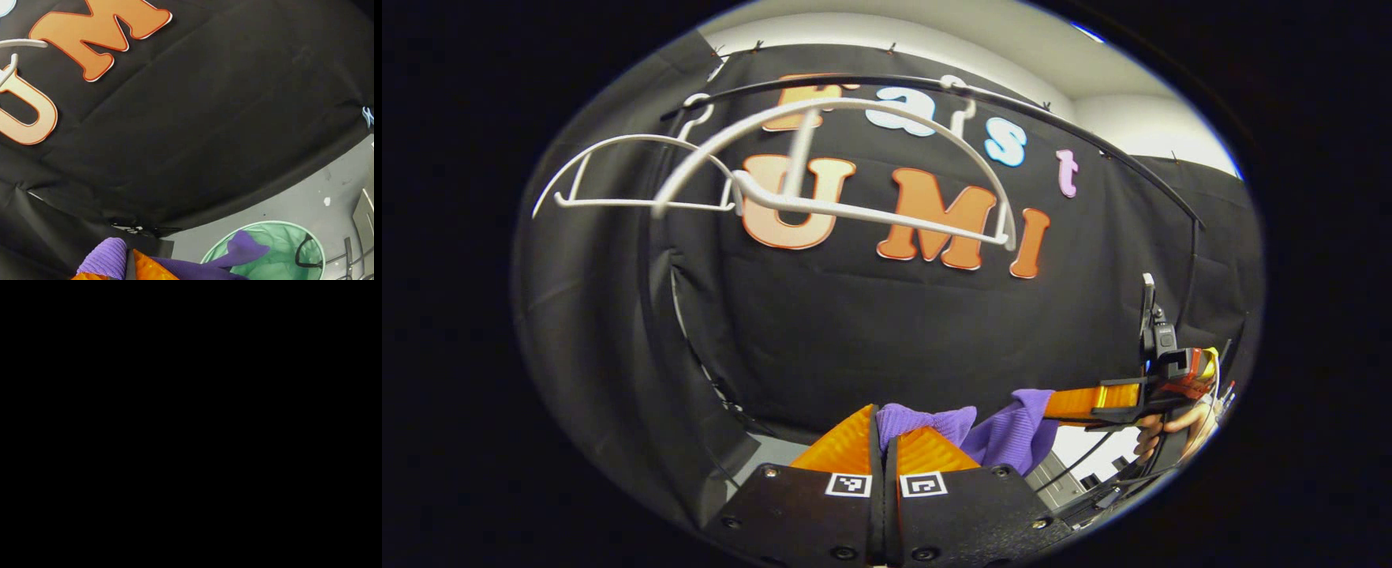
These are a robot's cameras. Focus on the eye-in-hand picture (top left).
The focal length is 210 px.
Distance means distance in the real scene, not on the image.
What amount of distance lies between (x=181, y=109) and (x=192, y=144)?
184 millimetres

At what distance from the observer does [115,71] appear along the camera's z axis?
2.071ft

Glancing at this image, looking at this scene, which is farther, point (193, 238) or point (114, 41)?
point (193, 238)

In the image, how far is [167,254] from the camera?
1238 millimetres

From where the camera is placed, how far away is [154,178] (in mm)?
939

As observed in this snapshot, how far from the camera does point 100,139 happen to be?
2.478 ft

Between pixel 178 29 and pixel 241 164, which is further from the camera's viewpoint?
pixel 241 164

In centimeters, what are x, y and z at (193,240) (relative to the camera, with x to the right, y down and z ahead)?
(8.8, 77.3, 129.1)

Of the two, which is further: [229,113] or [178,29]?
[229,113]

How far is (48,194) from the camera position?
83.7 centimetres

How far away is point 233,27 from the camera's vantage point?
63.7cm

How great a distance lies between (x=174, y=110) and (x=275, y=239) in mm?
653

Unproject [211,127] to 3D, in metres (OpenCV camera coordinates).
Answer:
(0.101, -0.056, 0.847)

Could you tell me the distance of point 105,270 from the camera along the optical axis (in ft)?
0.299

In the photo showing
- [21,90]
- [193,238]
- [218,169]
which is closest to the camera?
[21,90]

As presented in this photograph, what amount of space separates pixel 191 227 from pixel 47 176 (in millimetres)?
1014

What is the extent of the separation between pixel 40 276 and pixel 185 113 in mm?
1241

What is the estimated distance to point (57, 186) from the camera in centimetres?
83.0

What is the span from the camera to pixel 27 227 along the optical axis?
28.20 inches

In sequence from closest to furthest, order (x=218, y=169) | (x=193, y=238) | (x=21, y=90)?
(x=21, y=90) → (x=218, y=169) → (x=193, y=238)

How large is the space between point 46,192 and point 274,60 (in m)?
1.256

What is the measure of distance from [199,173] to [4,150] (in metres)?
0.917

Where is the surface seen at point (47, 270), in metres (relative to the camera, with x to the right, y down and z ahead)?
(-0.727, 0.849, 0.748)
